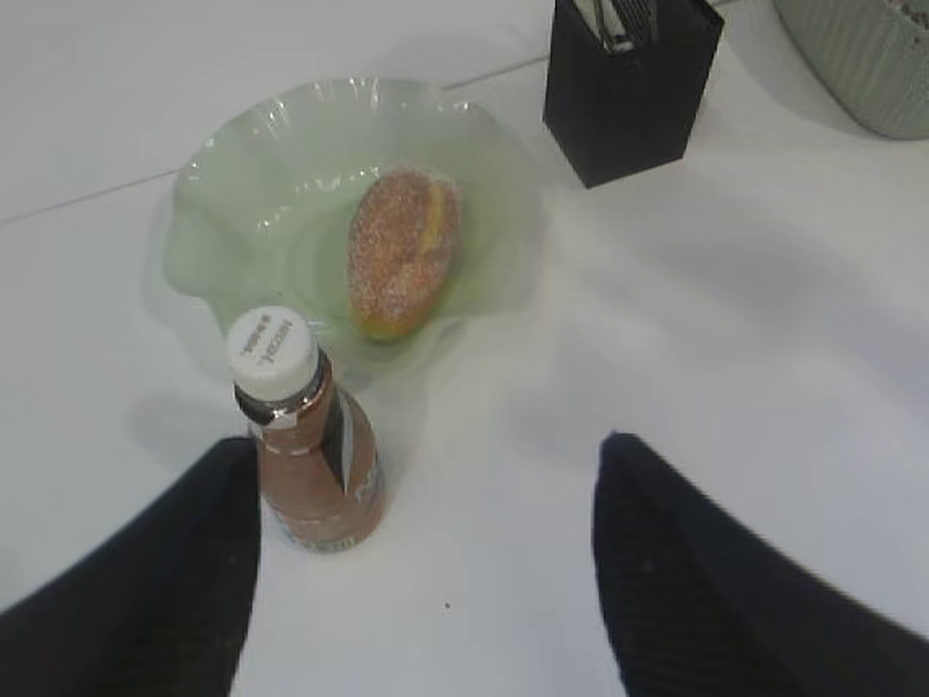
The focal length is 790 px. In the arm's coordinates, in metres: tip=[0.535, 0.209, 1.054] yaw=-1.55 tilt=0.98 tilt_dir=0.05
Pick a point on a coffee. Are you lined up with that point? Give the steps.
Coffee: at (301, 437)
Where the gripper would land if lowered straight down: below the picture
Error right in the picture ≈ -0.052 m
Error up in the picture ≈ 0.085 m
Picture right, in the arm's axes = (cos(yaw), sin(yaw)) = (cos(-1.55), sin(-1.55)) = (0.021, -1.000)
Picture up, in the arm's axes = (-sin(yaw), cos(yaw)) = (1.000, 0.021)
Move = error right × picture right + error up × picture up = -0.052 × (0.021, -1.000) + 0.085 × (1.000, 0.021) = (0.084, 0.054) m
New position = tip + move = (0.535, 0.209) + (0.084, 0.054) = (0.619, 0.263) m
Length of the move = √(0.084² + 0.054²) = 0.100 m
Lined up (within 0.02 m)? 0.100 ≥ 0.02, so no
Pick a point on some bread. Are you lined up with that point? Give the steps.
Bread: at (402, 249)
Where the gripper would land if lowered straight down: below the picture
Error right in the picture ≈ -0.018 m
Error up in the picture ≈ 0.219 m
Picture right, in the arm's axes = (cos(yaw), sin(yaw)) = (cos(-1.55), sin(-1.55)) = (0.021, -1.000)
Picture up, in the arm's axes = (-sin(yaw), cos(yaw)) = (1.000, 0.021)
Move = error right × picture right + error up × picture up = -0.018 × (0.021, -1.000) + 0.219 × (1.000, 0.021) = (0.219, 0.023) m
New position = tip + move = (0.535, 0.209) + (0.219, 0.023) = (0.754, 0.232) m
Length of the move = √(0.219² + 0.023²) = 0.220 m
Lined up (within 0.02 m)? 0.220 ≥ 0.02, so no
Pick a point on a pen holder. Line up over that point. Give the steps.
Pen holder: at (630, 76)
Where the gripper would land if lowered straight down: below the picture
Error right in the picture ≈ 0.113 m
Error up in the picture ≈ 0.316 m
Picture right, in the arm's axes = (cos(yaw), sin(yaw)) = (cos(-1.55), sin(-1.55)) = (0.021, -1.000)
Picture up, in the arm's axes = (-sin(yaw), cos(yaw)) = (1.000, 0.021)
Move = error right × picture right + error up × picture up = 0.113 × (0.021, -1.000) + 0.316 × (1.000, 0.021) = (0.318, -0.106) m
New position = tip + move = (0.535, 0.209) + (0.318, -0.106) = (0.853, 0.103) m
Length of the move = √(0.318² + (-0.106)²) = 0.335 m
Already lined up (within 0.02 m)? 0.335 ≥ 0.02, so no
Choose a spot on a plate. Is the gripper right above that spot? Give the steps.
Plate: at (243, 196)
Where the gripper would land if lowered straight down: below the picture
Error right in the picture ≈ -0.120 m
Error up in the picture ≈ 0.288 m
Picture right, in the arm's axes = (cos(yaw), sin(yaw)) = (cos(-1.55), sin(-1.55)) = (0.021, -1.000)
Picture up, in the arm's axes = (-sin(yaw), cos(yaw)) = (1.000, 0.021)
Move = error right × picture right + error up × picture up = -0.120 × (0.021, -1.000) + 0.288 × (1.000, 0.021) = (0.285, 0.126) m
New position = tip + move = (0.535, 0.209) + (0.285, 0.126) = (0.820, 0.335) m
Length of the move = √(0.285² + 0.126²) = 0.312 m
Lined up (within 0.02 m)? 0.312 ≥ 0.02, so no
